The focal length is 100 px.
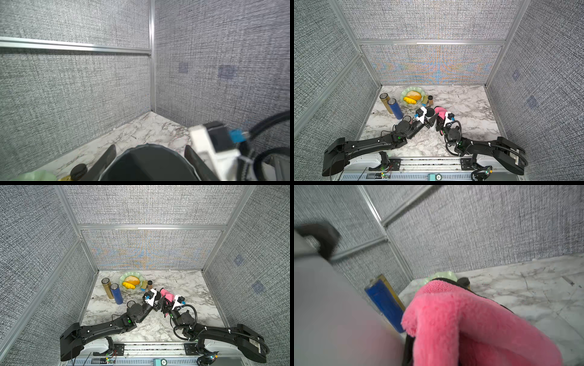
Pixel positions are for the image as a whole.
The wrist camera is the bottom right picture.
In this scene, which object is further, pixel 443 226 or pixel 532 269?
pixel 443 226

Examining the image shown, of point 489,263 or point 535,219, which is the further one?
point 489,263

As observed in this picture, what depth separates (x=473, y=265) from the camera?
0.605 meters

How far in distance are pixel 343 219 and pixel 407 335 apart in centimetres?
79.2

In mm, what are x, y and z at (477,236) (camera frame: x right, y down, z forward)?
(218, -177, 521)

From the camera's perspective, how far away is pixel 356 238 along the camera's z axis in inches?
24.64

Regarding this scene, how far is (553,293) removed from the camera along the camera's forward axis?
29.2cm

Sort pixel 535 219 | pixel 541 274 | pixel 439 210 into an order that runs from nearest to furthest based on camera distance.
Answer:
pixel 541 274 → pixel 535 219 → pixel 439 210

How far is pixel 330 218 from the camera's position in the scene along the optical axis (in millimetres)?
540

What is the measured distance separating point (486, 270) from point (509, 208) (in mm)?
259

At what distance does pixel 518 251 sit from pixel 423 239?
535 mm

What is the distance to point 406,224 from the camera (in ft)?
2.295

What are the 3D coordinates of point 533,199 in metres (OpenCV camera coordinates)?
(0.360, -0.250, 0.368)

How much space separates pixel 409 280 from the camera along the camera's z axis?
0.880 m

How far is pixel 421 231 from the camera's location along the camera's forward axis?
0.672 m

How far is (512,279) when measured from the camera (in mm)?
402

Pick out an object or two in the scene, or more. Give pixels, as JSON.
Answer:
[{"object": "pink cloth", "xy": [466, 318]}]

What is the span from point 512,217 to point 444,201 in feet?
1.042
